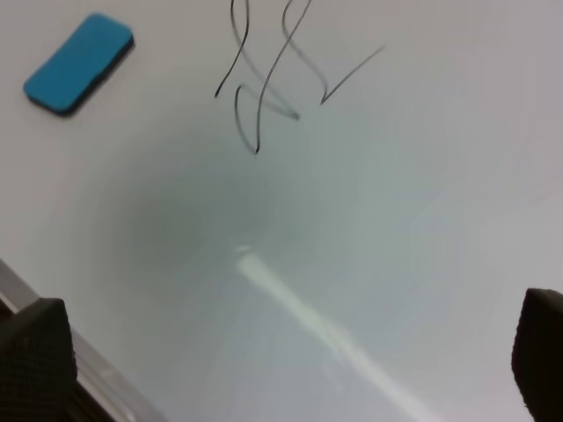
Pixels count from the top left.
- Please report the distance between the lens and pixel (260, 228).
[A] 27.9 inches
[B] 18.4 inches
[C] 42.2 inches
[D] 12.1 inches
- [B] 18.4 inches
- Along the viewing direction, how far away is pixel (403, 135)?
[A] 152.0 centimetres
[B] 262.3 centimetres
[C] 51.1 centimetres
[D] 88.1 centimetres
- [C] 51.1 centimetres
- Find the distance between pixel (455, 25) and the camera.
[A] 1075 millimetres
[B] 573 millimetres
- [B] 573 millimetres
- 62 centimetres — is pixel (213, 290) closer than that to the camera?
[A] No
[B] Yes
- [B] Yes
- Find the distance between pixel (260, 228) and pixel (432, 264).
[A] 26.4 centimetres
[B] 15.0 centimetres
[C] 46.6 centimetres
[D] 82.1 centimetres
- [B] 15.0 centimetres
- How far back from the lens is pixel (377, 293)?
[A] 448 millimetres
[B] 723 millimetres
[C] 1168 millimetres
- [A] 448 millimetres
